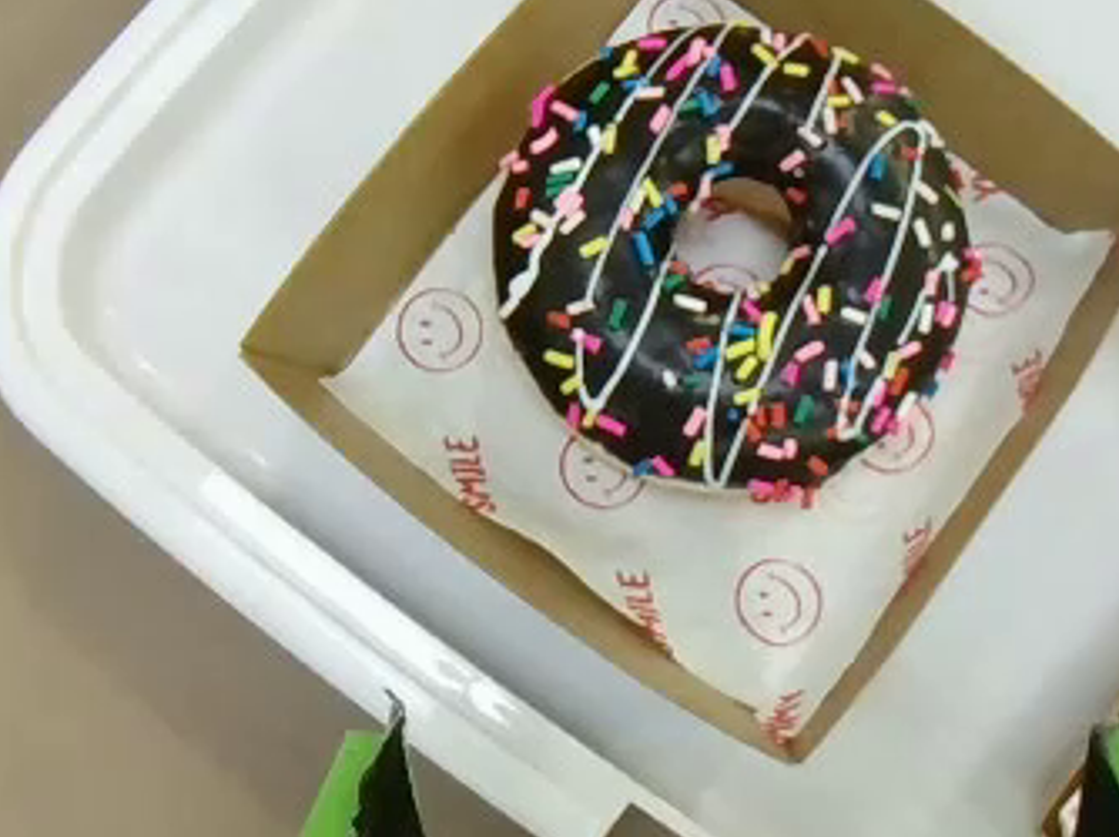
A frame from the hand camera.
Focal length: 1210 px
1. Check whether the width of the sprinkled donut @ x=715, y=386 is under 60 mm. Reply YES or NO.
NO
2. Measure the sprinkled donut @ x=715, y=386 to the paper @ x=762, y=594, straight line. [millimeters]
43 mm
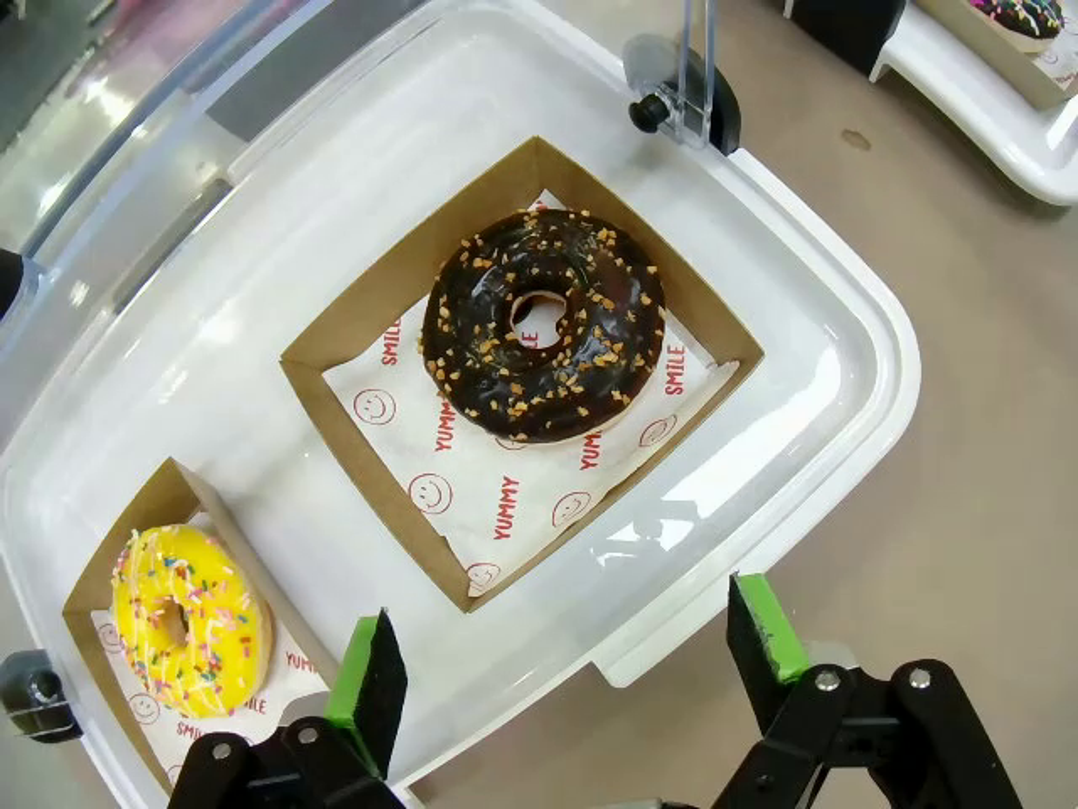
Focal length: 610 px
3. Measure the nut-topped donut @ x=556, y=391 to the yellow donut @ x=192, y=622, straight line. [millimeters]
185 mm
